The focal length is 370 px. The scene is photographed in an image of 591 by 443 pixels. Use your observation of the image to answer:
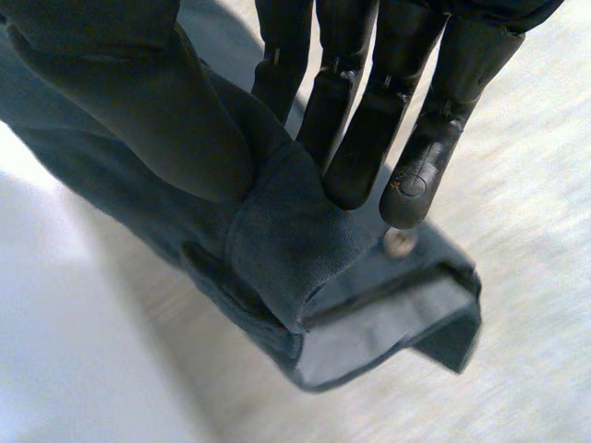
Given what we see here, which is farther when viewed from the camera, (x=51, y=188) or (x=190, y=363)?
(x=51, y=188)

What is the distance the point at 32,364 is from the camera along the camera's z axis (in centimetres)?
39.1

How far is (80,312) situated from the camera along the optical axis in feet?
1.701

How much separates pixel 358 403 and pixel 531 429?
0.734 ft

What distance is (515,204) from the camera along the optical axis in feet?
1.812

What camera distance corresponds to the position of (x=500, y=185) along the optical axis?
56.3 cm

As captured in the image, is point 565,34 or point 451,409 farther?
point 565,34

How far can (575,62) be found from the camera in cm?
60.1

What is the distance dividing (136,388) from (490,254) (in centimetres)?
54.8

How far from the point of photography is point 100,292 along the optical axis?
1.961ft

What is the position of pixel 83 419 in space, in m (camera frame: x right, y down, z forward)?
(-0.231, 0.222, 0.398)

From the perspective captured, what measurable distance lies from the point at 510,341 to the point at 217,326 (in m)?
0.428

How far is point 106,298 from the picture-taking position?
0.601 meters

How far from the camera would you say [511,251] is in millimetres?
536

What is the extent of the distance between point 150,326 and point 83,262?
16.2 cm

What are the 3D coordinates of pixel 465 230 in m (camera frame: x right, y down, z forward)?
(0.265, 0.018, 0.553)

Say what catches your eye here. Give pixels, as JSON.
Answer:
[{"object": "small round metal button", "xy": [400, 243]}]
